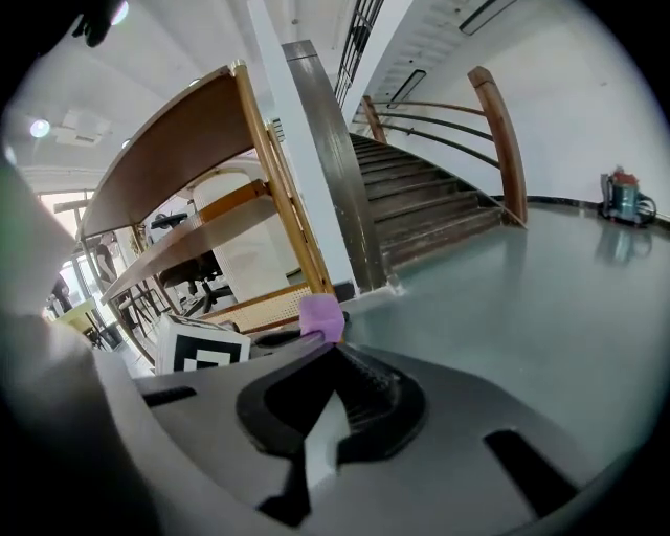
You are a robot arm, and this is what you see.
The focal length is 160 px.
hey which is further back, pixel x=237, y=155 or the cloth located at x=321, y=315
Pixel x=237, y=155 is more distant.
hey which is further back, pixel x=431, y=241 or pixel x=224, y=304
Pixel x=224, y=304 is more distant.
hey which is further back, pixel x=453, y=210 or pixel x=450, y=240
Pixel x=453, y=210 is more distant.
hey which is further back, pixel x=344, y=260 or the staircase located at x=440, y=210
The staircase located at x=440, y=210 is more distant.
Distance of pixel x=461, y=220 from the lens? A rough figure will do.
Estimated at 82 centimetres.
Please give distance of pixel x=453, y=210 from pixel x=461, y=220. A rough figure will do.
Best guess: 30 centimetres.
